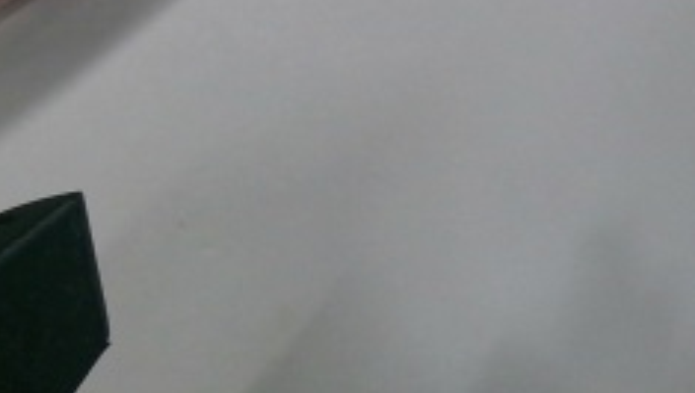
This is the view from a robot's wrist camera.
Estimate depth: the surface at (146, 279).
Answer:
14.2cm
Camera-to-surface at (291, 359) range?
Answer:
12.8cm
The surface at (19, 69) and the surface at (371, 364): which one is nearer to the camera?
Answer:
the surface at (371, 364)
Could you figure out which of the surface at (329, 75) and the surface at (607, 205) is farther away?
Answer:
the surface at (329, 75)
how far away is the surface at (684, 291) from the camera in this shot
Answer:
12.4cm
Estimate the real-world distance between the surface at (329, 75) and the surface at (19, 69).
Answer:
8.9cm
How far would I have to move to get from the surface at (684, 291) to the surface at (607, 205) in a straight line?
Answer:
2.4cm
